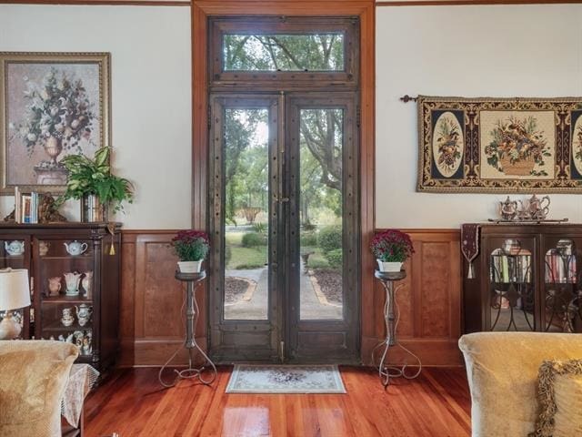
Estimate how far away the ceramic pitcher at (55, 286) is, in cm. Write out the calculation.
Opposite edges: (55, 276), (55, 296)
Physical size ≈ 16.0 cm
Size in pixels = 296 - 276 = 20 px
Focal length ≈ 370 px
Distance = focal length × physical size / size in pixels = 370 × 16.0 / 20 = 296.0 cm
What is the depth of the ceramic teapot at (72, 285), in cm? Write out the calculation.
Opposite edges: (73, 272), (73, 296)
Physical size ≈ 20.2 cm
Size in pixels = 296 - 272 = 24 px
Distance = focal length × physical size / size in pixels = 370 × 20.2 / 24 = 311.4 cm
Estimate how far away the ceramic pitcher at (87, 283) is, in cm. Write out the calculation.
Opposite edges: (88, 271), (87, 299)
Physical size ≈ 23.1 cm
Size in pixels = √((88 - 87)² + (299 - 271)²) = 28 px
Distance = focal length × physical size / size in pixels = 370 × 23.1 / 28 = 305.2 cm
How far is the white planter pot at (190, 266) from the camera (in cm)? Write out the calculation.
Opposite edges: (177, 267), (201, 266)
Physical size ≈ 18.8 cm
Size in pixels = √((201 - 177)² + (267 - 266)²) = 24 px
Distance = focal length × physical size / size in pixels = 370 × 18.8 / 24 = 289.8 cm
